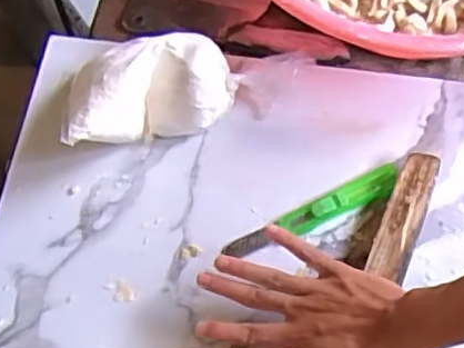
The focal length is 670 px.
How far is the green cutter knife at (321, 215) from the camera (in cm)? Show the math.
Edge pixels: (223, 254), (400, 166)
True span across the line of sight ≈ 18.7 cm
Span in pixels = √((400 - 223)² + (254 - 166)²) = 198 px
Depth = focal length × true span / span in pixels = 670 × 18.7 / 198 = 63.3 cm
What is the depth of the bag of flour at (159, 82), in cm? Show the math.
Edge pixels: (67, 97), (235, 80)
True span across the line of sight ≈ 16.1 cm
Span in pixels = √((235 - 67)² + (97 - 80)²) = 169 px
Depth = focal length × true span / span in pixels = 670 × 16.1 / 169 = 63.8 cm
